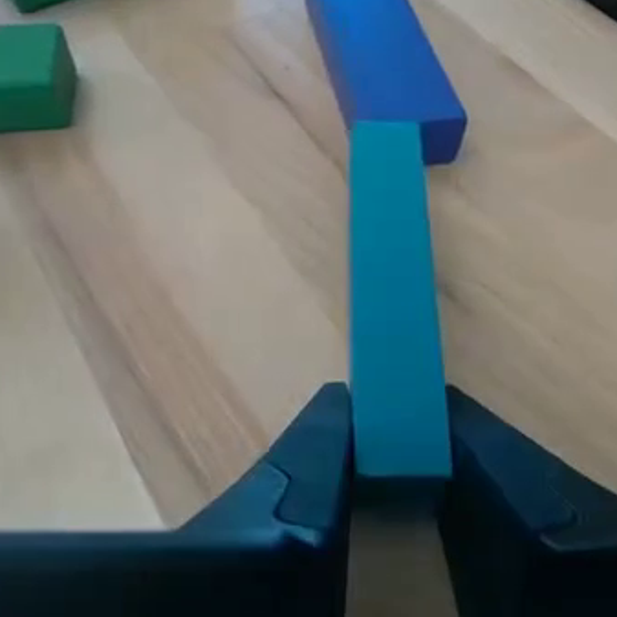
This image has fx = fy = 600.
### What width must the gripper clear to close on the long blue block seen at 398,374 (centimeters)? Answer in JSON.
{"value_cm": 1.4}

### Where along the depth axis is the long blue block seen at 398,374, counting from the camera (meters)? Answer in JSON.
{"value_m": 0.089}

